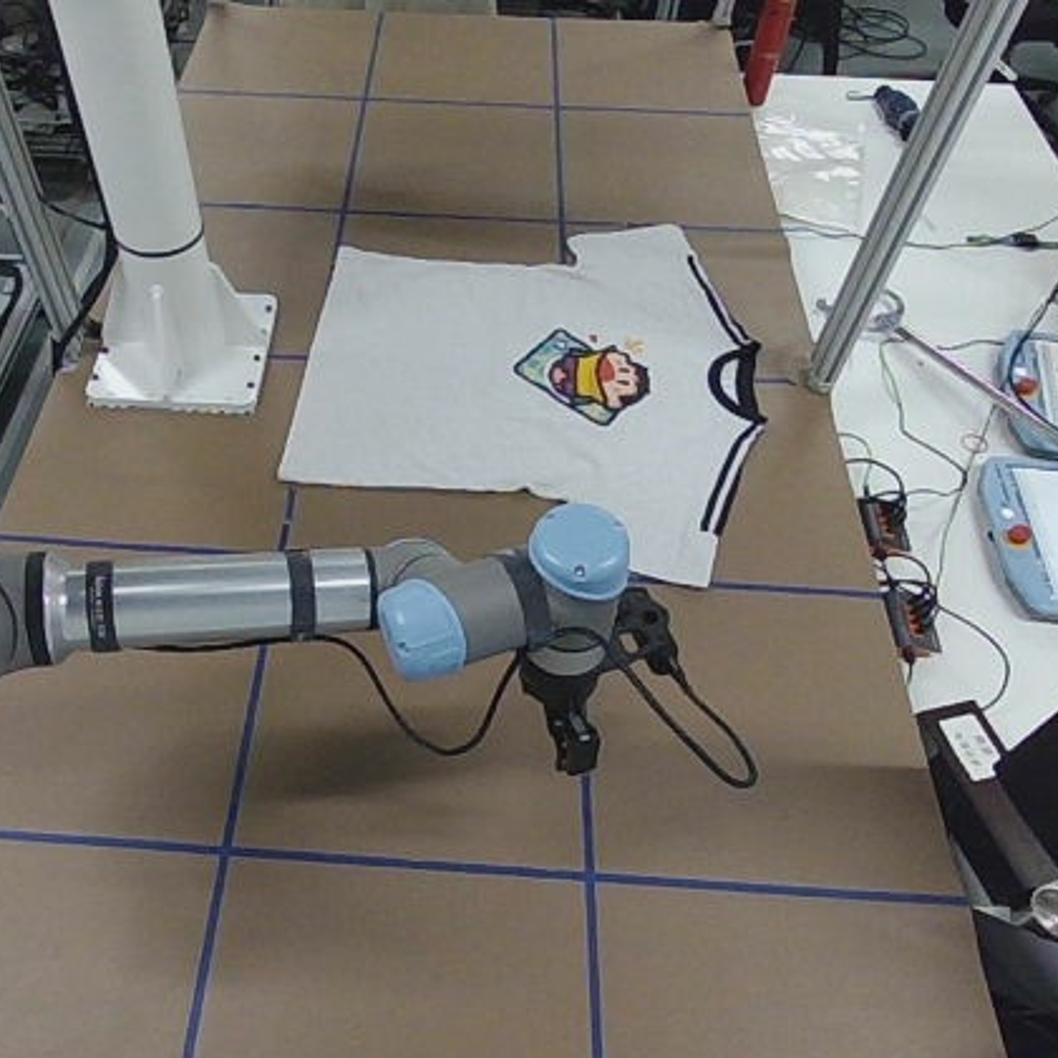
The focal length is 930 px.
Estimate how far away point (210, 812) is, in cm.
105.2
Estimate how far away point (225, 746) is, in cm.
109.7
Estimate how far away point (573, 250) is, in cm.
164.5
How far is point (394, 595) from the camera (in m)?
0.703
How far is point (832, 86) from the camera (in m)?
2.192
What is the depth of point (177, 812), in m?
1.049
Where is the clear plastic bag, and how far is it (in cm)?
(824, 172), 197.1 cm
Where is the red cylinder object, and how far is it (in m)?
(769, 41), 2.021 m
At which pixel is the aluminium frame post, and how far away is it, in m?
(983, 44), 1.012 m
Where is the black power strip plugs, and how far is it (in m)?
(913, 613), 1.292 m
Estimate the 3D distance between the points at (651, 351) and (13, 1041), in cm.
128.1
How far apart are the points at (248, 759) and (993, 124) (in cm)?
220.5
